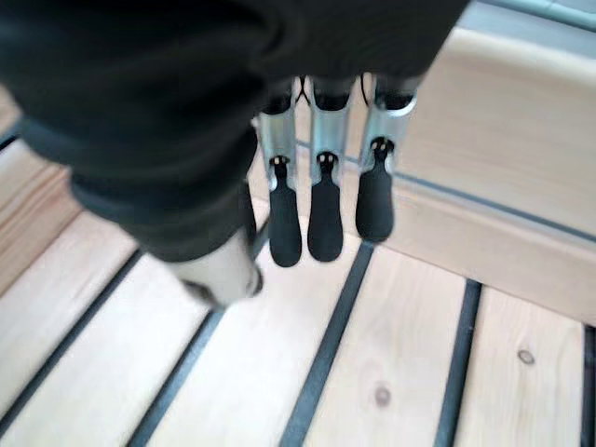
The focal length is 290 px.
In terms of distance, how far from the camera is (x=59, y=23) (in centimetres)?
4.5

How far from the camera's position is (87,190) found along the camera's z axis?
0.073 metres

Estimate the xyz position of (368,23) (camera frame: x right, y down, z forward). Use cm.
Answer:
(1.9, -4.9, 6.8)

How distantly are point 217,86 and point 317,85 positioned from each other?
45 millimetres

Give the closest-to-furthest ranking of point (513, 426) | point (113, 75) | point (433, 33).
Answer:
point (113, 75)
point (433, 33)
point (513, 426)

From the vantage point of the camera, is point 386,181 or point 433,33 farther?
point 386,181

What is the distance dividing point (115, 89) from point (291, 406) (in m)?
0.304

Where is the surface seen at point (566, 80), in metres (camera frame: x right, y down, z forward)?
(0.182, -0.101, 0.186)

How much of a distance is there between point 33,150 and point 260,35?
0.190ft

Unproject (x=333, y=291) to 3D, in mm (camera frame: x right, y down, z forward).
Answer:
(58, 62, 339)

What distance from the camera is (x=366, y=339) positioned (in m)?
0.312

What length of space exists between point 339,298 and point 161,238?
0.278 meters

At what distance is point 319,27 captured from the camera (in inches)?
2.62

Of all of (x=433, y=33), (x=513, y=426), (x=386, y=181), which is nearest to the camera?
(x=433, y=33)

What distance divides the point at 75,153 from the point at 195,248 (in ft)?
0.128

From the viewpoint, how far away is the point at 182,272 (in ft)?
0.348

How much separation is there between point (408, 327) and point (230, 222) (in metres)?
0.292

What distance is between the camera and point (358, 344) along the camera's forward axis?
310mm

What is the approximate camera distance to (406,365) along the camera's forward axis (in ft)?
0.982

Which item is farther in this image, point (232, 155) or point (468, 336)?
point (468, 336)

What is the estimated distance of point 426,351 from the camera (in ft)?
1.003

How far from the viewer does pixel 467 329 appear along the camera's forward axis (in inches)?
12.39
